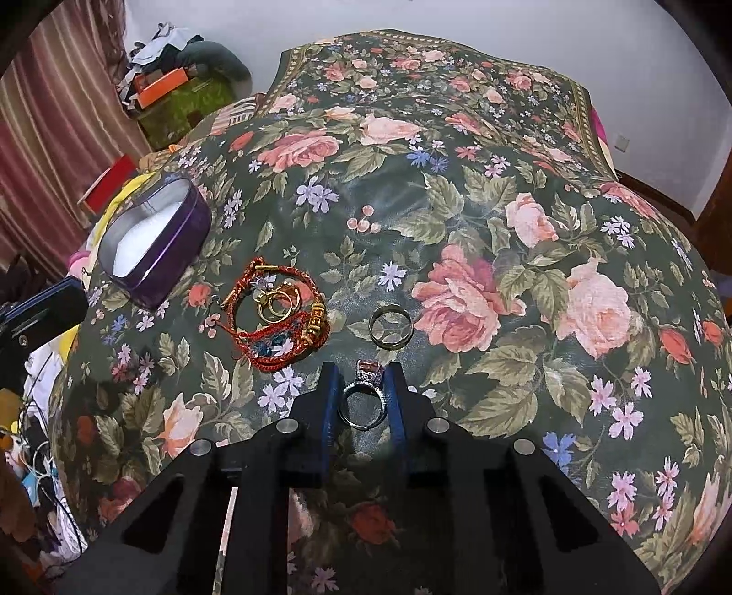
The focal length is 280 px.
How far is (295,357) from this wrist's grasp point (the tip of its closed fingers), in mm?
32

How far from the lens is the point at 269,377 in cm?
12.6

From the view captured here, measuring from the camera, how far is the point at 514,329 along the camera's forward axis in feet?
0.359

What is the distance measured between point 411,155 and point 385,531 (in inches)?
7.65

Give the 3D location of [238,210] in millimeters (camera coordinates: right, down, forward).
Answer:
(-85, -67, 184)

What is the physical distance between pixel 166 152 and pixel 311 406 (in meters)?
1.009

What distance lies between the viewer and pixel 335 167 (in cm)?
16.4

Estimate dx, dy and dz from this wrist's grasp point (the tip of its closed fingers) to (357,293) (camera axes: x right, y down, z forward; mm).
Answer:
(-1, -41, 17)

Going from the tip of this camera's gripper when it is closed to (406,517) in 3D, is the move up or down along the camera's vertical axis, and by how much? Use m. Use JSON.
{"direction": "down", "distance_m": 0.042}

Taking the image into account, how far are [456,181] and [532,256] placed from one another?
0.204 ft

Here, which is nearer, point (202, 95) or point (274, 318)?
point (274, 318)

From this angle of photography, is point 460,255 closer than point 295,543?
No

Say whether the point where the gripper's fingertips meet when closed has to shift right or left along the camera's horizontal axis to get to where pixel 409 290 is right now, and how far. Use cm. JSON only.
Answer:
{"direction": "right", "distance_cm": 2.6}

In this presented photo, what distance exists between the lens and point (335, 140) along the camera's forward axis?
0.616 ft

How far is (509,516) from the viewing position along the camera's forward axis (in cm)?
4.5

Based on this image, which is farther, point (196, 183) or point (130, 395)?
point (196, 183)

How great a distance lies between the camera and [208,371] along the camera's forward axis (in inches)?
5.09

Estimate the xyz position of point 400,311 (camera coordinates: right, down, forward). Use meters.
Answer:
(0.021, 0.004, 0.137)

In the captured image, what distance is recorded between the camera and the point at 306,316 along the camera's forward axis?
138mm

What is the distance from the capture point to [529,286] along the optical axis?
11.7 cm

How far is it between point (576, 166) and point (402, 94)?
32.3cm

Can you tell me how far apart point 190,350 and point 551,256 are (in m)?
0.201

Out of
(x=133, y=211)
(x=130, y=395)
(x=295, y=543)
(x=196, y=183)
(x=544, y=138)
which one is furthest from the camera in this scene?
(x=544, y=138)

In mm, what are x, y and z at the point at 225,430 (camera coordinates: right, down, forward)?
(-62, 60, 113)

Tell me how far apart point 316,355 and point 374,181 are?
0.104 metres

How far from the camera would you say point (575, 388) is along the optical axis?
7.8 centimetres

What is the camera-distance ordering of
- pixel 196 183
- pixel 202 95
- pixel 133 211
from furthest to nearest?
1. pixel 202 95
2. pixel 196 183
3. pixel 133 211
